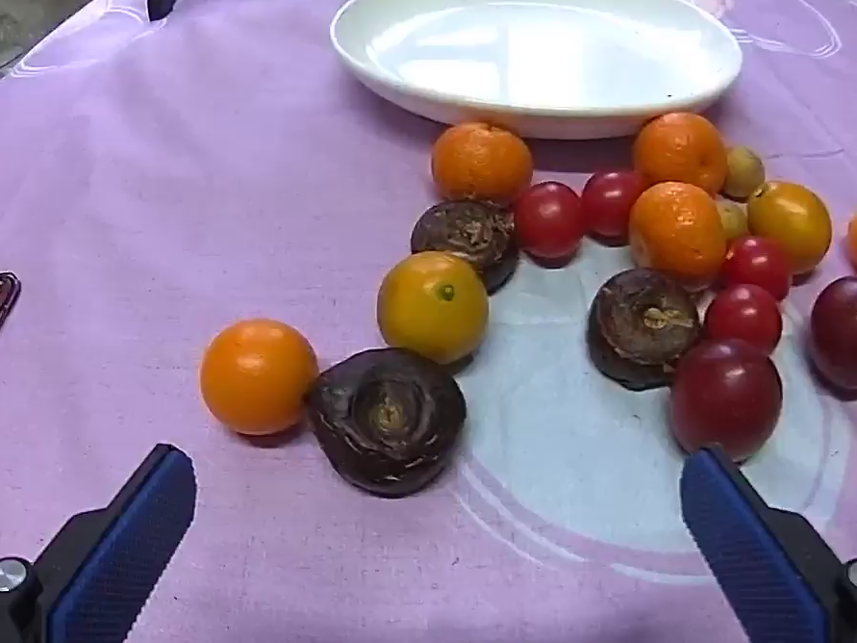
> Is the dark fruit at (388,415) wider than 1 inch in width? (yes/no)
Yes
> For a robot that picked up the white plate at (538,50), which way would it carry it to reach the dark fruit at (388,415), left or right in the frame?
left
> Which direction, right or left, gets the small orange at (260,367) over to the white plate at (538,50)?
right
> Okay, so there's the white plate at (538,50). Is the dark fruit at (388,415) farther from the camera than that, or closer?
closer
